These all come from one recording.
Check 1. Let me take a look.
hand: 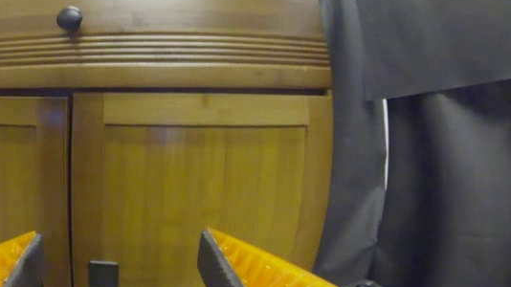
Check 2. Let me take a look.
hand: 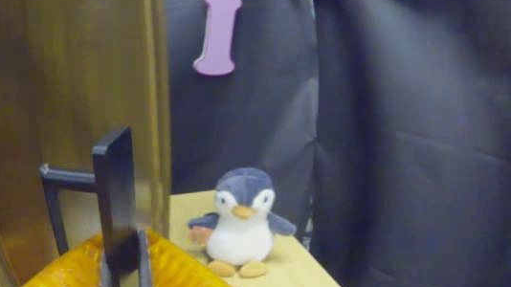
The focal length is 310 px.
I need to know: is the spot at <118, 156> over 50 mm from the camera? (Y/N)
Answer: Y
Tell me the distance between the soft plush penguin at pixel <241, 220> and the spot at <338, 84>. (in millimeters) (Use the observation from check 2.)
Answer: 604
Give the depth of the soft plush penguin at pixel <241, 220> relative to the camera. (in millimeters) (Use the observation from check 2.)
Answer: 483
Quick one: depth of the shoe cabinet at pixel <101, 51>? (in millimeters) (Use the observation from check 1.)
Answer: 256
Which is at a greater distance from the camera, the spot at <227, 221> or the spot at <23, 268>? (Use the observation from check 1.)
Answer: spot at <227, 221>
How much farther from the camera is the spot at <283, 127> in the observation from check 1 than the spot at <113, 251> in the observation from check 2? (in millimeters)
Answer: 220
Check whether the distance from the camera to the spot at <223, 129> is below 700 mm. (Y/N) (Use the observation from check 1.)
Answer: Y
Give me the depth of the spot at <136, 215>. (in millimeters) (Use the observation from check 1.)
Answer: 280
